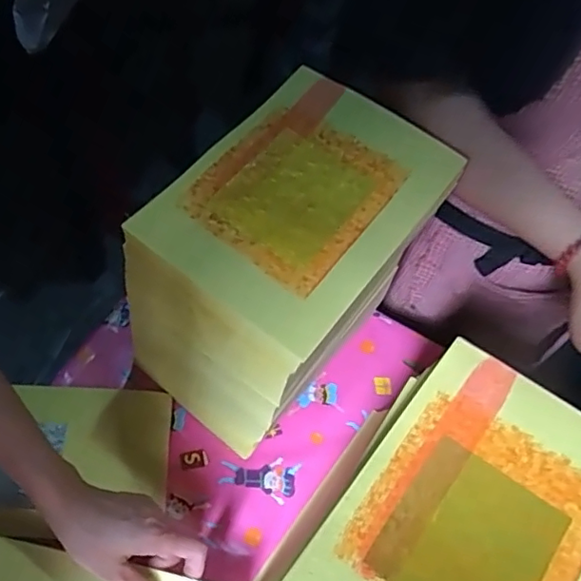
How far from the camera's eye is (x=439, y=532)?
1.177 ft

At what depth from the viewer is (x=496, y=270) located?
0.668m

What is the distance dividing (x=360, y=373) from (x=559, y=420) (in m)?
0.273

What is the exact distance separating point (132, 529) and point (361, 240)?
0.915ft

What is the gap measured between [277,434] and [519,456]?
26.5cm

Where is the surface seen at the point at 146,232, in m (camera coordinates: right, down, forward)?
(-0.102, -0.039, 0.404)

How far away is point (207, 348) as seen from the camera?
0.474 meters

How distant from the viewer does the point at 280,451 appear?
58.7 cm

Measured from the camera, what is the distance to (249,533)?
1.744ft

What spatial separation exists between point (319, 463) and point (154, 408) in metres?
0.177

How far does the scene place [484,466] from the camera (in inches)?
15.15

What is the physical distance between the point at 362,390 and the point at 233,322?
0.273 meters

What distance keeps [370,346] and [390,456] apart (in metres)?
0.294

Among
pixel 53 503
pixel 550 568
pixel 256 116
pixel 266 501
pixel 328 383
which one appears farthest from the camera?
pixel 328 383

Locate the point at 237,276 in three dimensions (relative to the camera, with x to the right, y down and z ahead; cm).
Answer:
(-3.9, -0.8, 41.1)

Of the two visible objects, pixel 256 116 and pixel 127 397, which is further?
pixel 127 397

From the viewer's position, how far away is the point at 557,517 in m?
0.372

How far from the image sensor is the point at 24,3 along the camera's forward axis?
35.36 inches

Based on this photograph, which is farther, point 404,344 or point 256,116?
point 404,344

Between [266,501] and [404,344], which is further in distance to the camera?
[404,344]

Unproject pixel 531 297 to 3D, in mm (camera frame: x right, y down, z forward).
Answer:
(261, 14, 700)

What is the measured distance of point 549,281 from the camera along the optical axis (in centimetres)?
69.2

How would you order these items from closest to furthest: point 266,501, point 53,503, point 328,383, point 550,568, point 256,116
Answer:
point 550,568 → point 53,503 → point 256,116 → point 266,501 → point 328,383
